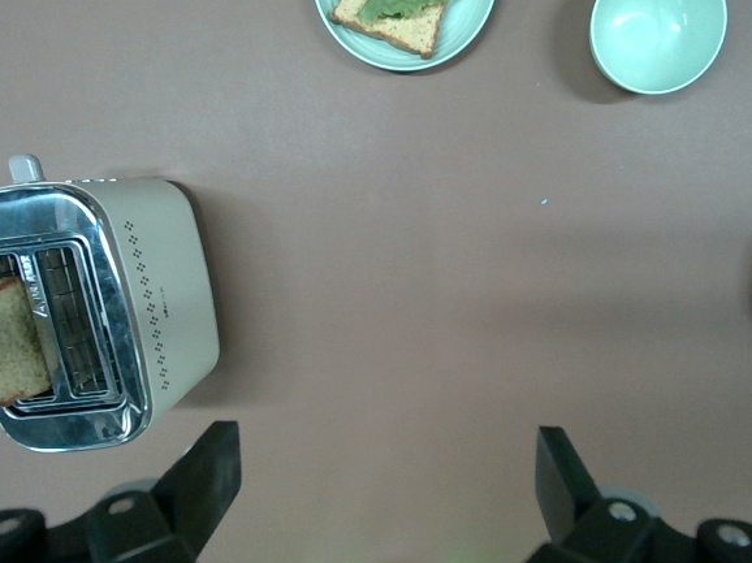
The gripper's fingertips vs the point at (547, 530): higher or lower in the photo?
In the photo, the gripper's fingertips appear higher than the point at (547, 530).

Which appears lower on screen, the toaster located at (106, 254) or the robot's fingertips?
The robot's fingertips are lower in the photo.

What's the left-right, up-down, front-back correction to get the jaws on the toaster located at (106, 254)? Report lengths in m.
Travel 0.266 m to the left, 0.046 m up and 0.279 m forward.

